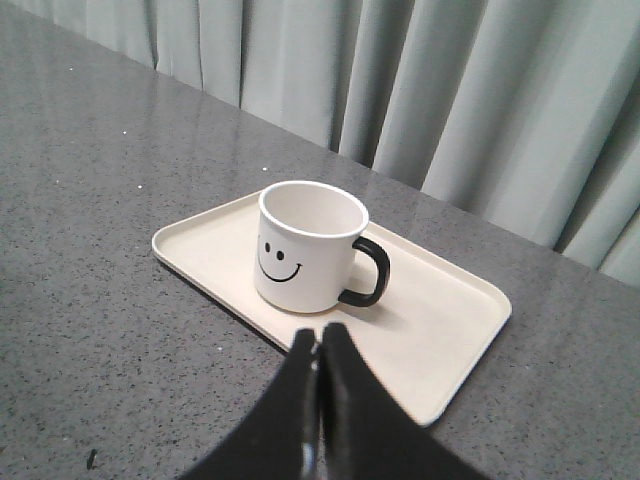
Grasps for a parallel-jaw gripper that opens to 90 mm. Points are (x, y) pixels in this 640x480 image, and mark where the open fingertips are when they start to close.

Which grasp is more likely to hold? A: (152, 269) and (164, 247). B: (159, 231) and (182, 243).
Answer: B

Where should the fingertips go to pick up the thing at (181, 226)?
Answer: [[138, 253], [171, 255]]

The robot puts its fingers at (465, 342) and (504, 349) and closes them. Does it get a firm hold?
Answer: Yes

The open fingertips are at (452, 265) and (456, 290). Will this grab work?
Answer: Yes

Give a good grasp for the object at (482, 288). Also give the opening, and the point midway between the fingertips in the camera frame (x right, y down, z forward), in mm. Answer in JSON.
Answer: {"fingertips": [[476, 319], [512, 340]], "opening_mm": 35, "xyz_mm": [164, 94, 457]}

